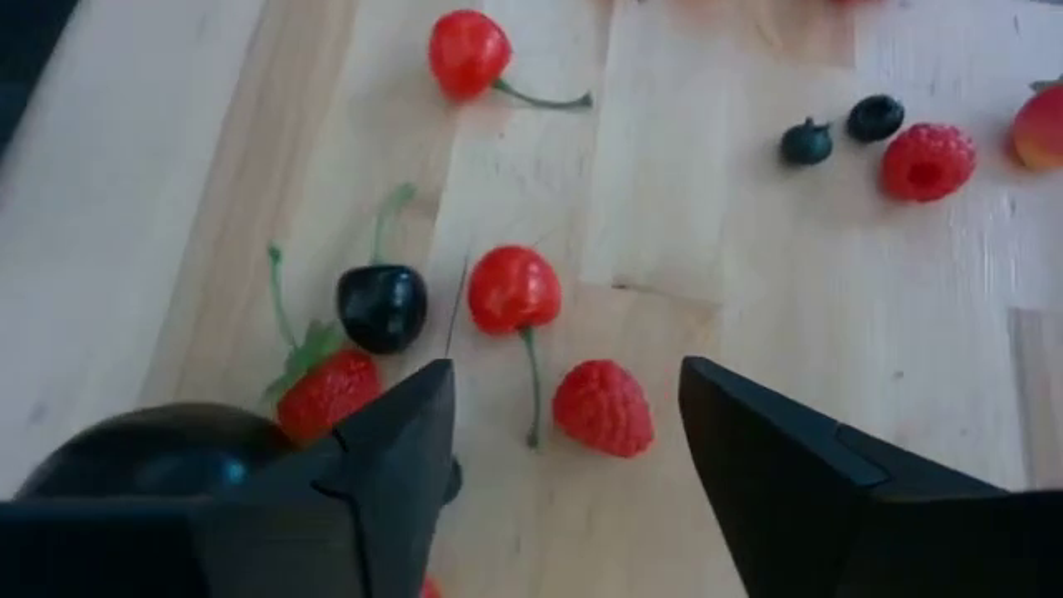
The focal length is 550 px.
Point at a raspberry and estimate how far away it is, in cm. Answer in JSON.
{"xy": [602, 407], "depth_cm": 13.8}
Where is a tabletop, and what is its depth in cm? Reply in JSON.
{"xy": [135, 198], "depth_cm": 16.8}
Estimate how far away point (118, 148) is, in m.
0.17
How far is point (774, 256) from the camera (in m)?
0.17
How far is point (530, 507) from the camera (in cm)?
14.5
